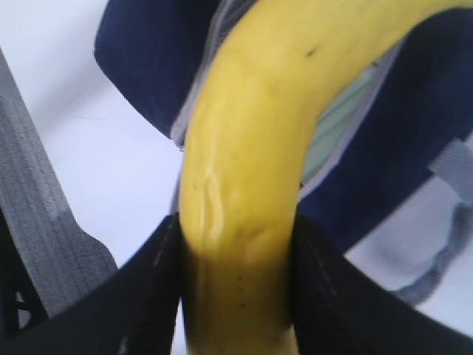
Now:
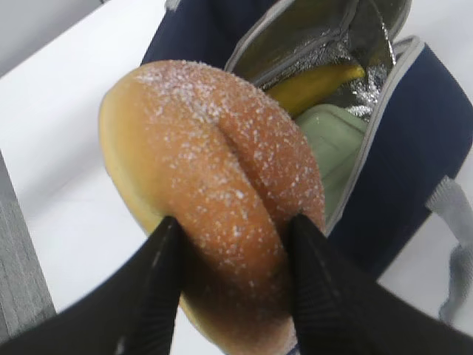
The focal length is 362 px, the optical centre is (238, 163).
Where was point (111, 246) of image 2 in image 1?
[112, 139]
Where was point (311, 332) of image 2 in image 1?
on the gripper
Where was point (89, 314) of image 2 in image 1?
on the gripper
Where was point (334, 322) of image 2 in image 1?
on the gripper
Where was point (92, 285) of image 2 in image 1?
[95, 173]
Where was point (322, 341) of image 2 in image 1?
on the gripper
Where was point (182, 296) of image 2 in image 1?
on the gripper
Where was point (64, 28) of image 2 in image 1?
out of view
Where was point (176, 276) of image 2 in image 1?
on the gripper
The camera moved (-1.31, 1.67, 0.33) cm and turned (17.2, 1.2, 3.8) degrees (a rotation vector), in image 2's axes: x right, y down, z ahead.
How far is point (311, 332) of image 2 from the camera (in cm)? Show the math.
Same point in image 1: it moves with the camera, so can't triangulate
Depth ≈ 9.0 cm
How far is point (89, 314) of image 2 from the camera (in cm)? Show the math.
Same point in image 1: it moves with the camera, so can't triangulate
Depth ≈ 6.8 cm
